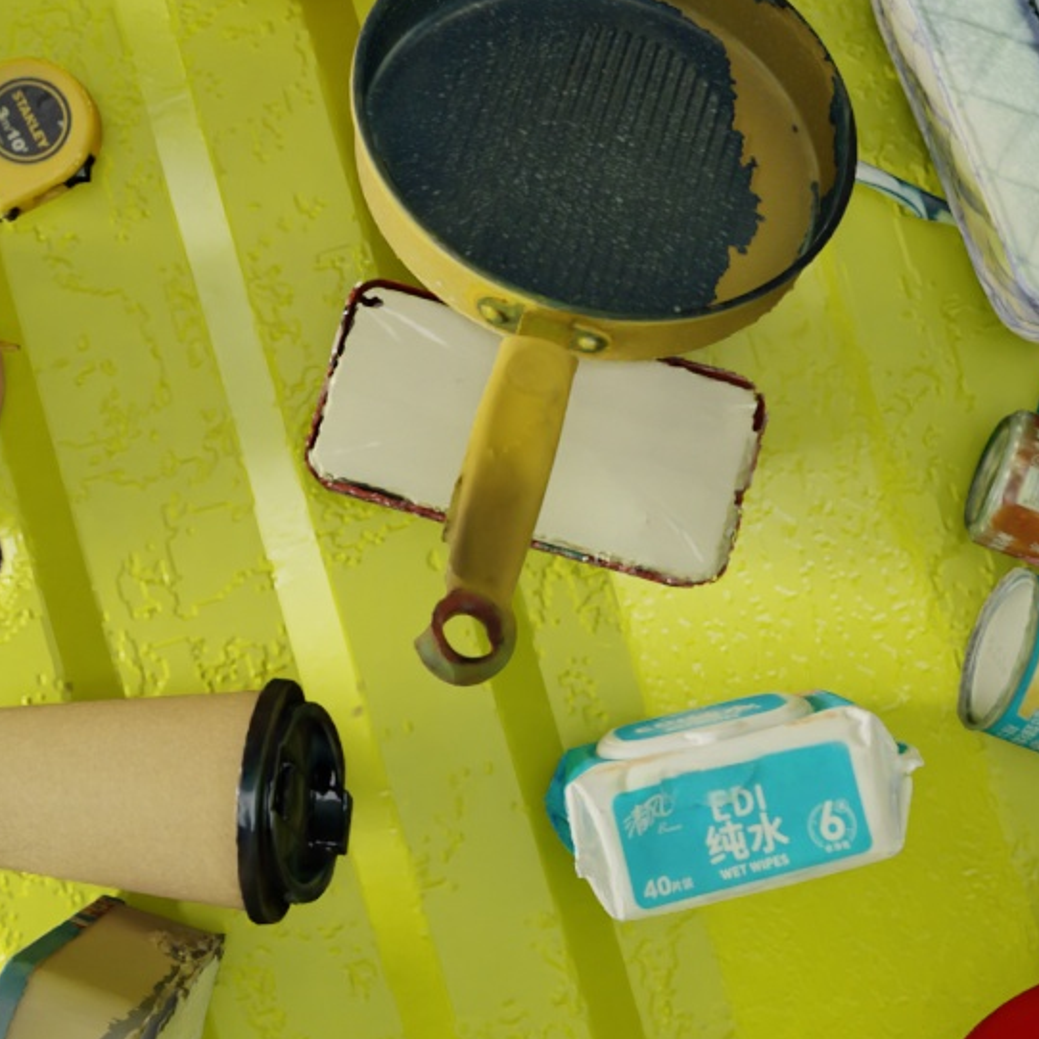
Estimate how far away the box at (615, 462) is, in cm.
68.2
